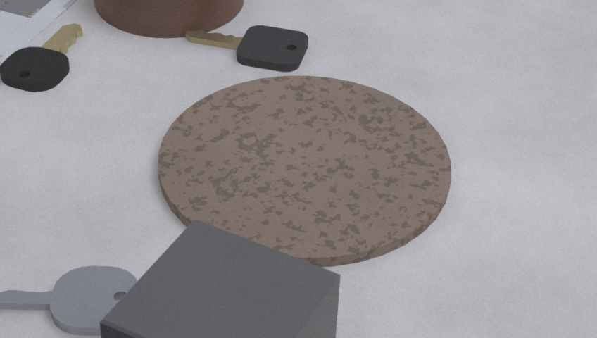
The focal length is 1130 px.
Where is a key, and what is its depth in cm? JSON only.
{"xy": [260, 46], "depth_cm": 43.1}
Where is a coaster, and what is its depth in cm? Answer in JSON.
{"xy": [307, 167], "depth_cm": 37.3}
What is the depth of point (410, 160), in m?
0.38
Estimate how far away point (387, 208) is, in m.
0.36
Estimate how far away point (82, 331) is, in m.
0.32
